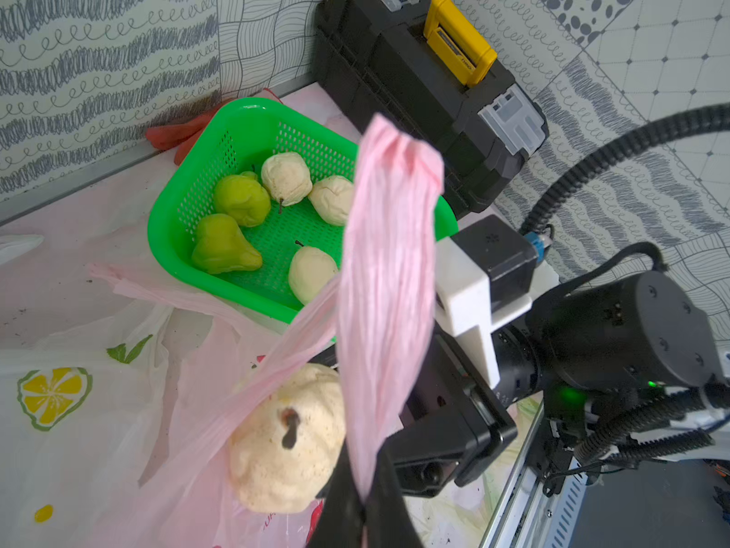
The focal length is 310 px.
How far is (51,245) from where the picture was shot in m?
0.363

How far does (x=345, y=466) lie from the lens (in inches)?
2.97

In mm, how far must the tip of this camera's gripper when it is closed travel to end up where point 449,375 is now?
94

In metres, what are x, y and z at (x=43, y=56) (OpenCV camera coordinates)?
(-0.313, -0.198, 0.293)

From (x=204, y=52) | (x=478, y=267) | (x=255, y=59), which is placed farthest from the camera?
(x=255, y=59)

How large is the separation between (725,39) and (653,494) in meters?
0.700

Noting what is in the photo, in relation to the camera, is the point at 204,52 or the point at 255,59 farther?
the point at 255,59

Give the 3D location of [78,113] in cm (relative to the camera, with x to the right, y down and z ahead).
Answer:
(-33.7, -17.8, 35.5)

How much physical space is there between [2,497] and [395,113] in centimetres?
59.0

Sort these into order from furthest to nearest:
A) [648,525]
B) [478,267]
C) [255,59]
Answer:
[648,525], [255,59], [478,267]

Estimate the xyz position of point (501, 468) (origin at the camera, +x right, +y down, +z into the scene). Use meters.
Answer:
(0.216, 0.287, 0.494)

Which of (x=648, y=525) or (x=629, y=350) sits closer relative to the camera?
(x=629, y=350)

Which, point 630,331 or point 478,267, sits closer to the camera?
point 478,267

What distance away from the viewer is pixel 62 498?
0.856 ft

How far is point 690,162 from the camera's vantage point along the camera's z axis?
47.5 cm

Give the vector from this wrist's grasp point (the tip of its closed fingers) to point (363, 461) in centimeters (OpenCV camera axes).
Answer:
(0.0, -0.4, -1.9)

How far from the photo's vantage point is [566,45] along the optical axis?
49.0 cm

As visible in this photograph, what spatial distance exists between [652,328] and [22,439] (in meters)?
0.463

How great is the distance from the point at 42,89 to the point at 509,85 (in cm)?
61.5

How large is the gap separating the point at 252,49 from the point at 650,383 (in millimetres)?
584

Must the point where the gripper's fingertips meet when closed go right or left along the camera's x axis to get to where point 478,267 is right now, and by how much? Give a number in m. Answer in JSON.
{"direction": "right", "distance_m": 0.047}

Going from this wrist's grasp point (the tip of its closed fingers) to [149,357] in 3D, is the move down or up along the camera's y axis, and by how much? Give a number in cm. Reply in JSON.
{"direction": "down", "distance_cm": 3.8}

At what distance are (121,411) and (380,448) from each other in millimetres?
329

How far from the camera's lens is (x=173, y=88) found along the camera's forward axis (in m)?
0.421

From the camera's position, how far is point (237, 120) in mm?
402

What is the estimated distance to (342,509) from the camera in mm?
65

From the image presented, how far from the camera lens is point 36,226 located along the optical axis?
0.364 m
